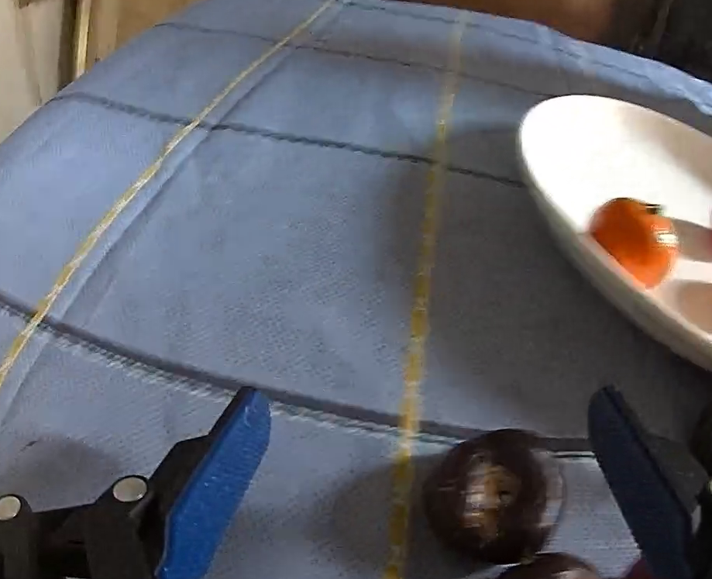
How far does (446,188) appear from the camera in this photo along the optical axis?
0.843 feet

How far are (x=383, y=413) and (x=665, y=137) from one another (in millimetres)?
312

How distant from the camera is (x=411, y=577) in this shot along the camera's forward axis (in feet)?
0.405

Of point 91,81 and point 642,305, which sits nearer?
point 642,305

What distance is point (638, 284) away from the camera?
15.9 cm

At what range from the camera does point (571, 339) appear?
0.624 feet

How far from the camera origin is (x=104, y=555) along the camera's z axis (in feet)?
0.195

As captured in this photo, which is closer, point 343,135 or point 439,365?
point 439,365

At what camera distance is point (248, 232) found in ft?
0.719

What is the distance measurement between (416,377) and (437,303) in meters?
0.039

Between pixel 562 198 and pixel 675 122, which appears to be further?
pixel 675 122

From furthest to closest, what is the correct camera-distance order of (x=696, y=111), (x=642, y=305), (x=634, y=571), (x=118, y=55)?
(x=696, y=111) > (x=118, y=55) > (x=642, y=305) > (x=634, y=571)

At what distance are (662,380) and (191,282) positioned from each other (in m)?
0.210

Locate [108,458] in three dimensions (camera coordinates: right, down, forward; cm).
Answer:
(-8.5, 5.7, 13.9)

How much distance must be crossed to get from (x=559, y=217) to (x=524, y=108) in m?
0.210

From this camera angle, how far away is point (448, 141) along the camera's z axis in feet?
0.962

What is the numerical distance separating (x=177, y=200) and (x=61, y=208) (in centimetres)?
6.7

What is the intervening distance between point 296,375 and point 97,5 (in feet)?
4.355

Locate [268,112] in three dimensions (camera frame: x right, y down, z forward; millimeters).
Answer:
(-61, -116, 299)

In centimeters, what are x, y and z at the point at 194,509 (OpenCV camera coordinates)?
(-3.1, 4.0, 7.8)

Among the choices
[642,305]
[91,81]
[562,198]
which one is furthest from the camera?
[91,81]

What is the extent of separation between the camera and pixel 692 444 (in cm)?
14.8

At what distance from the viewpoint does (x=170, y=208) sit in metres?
0.225
